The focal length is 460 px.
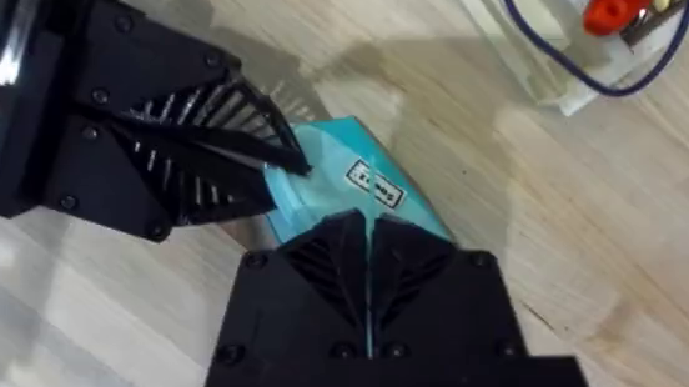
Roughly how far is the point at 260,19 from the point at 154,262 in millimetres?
176

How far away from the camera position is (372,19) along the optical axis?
0.892 feet

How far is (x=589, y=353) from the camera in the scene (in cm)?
29.8

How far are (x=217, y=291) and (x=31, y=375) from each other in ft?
0.521

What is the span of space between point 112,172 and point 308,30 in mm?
145

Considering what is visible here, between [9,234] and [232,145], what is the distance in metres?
0.221

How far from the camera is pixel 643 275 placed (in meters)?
0.284

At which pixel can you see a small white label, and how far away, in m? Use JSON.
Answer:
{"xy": [381, 182], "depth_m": 0.250}

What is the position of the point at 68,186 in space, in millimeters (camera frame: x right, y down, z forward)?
(-111, -3, 189)

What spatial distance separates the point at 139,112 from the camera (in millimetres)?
189

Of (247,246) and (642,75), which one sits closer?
(642,75)

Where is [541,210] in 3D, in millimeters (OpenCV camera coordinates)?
(124, 11, 283)

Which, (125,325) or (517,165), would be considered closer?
(517,165)

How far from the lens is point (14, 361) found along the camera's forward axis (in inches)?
13.49

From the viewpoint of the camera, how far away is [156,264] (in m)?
0.317

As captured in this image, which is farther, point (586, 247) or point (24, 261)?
point (24, 261)

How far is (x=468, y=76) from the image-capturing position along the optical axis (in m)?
0.272

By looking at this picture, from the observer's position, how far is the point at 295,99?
28.6cm
